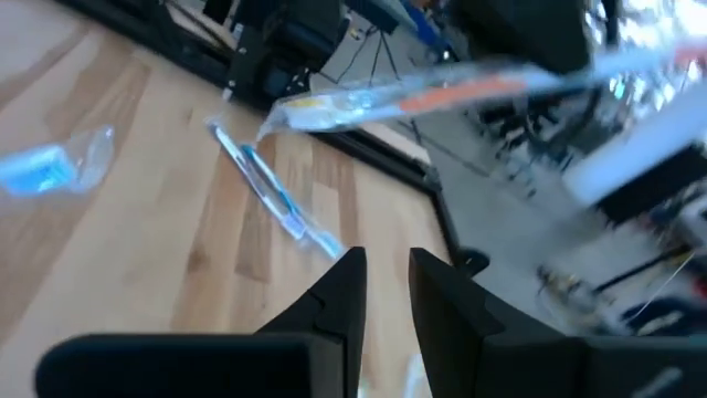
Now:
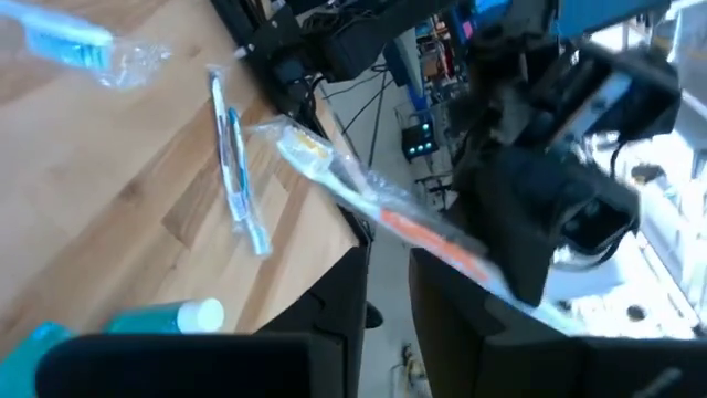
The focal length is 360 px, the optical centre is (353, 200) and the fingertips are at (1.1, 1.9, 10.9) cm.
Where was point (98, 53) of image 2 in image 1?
[57, 168]
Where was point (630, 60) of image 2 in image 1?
out of view
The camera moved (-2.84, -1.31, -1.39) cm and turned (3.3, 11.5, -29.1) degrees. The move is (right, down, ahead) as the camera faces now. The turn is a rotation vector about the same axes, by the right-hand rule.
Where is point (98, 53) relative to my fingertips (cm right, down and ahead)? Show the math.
In image 1: (57, 168)
Lens distortion: small
Corrected for the turn = (57, 168) rotated by (-3.3, -11.5, 29.1) degrees = (-17, -2)
Parallax in x = -17 - 98 = -115 px
Pixels from centre = -17 - 353 = -370 px
Depth = (focal length · move right - pixels from centre · move ahead) / parallax = (360 · (-2.84) - (-370) · (-1.39)) / (-115) = (-1022.4 - 514.3) / (-115) = -1536.7 / (-115) = 13.4 cm
Right of the camera = (x - centre x) · depth / focal length = (98 - 353) · 13.4 / 360 = -9.5 cm
Down from the camera = (y - centre y) · depth / focal length = (53 - 200) · 13.4 / 360 = -5.5 cm
Offset = (right, down, depth) - fingertips = (-9.5, -5.5, 13.4) - (1.1, 1.9, 10.9) = (-10.6, -7.4, 2.5) cm
Between the fingers? no
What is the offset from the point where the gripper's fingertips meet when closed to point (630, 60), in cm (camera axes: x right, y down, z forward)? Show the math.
In image 1: out of view, so can't triangulate
Depth by eye ≈ 16.0 cm
Right of the camera ≈ 12.5 cm
Down from the camera ≈ -6.3 cm
Offset = (right, down, depth) - fingertips = (12.5, -6.3, 16.0) - (1.1, 1.9, 10.9) = (11.4, -8.2, 5.1) cm
Between the fingers? no
